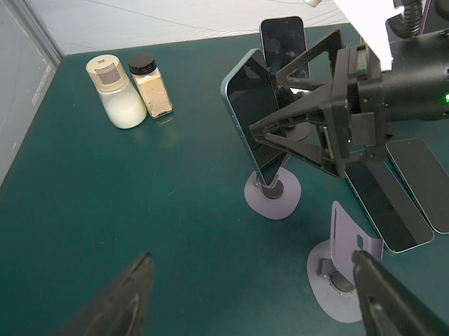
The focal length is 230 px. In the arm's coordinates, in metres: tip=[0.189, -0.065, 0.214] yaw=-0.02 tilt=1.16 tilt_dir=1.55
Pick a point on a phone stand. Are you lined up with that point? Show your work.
Phone stand: at (335, 257)
Spot straight below the gripper: (248, 313)
Offset right in the image ≈ 0.072 m
Offset up in the image ≈ 0.027 m
Image right, in the arm's axes = (cos(yaw), sin(yaw)) = (cos(-0.02), sin(-0.02)) = (1.000, -0.020)
Image up, in the arm's axes = (-sin(yaw), cos(yaw)) = (0.020, 1.000)
Move = offset right × image right + offset up × image up = 0.072 × (1.000, -0.020) + 0.027 × (0.020, 1.000) = (0.073, 0.026) m
Target = tip + move = (0.189, -0.065) + (0.073, 0.026) = (0.262, -0.039) m
Length of the move = √(0.073² + 0.026²) = 0.077 m
Lined up (within 0.02 m)? 0.077 ≥ 0.02, so no
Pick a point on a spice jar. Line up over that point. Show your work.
Spice jar: at (121, 101)
Spot straight below the gripper: (248, 313)
Offset right in the image ≈ -0.214 m
Offset up in the image ≈ 0.273 m
Image right, in the arm's axes = (cos(yaw), sin(yaw)) = (cos(-0.02), sin(-0.02)) = (1.000, -0.020)
Image up, in the arm's axes = (-sin(yaw), cos(yaw)) = (0.020, 1.000)
Move = offset right × image right + offset up × image up = -0.214 × (1.000, -0.020) + 0.273 × (0.020, 1.000) = (-0.209, 0.277) m
Target = tip + move = (0.189, -0.065) + (-0.209, 0.277) = (-0.020, 0.212) m
Length of the move = √((-0.209)² + 0.277²) = 0.347 m
Lined up before the move (within 0.02 m)? 0.347 ≥ 0.02, so no
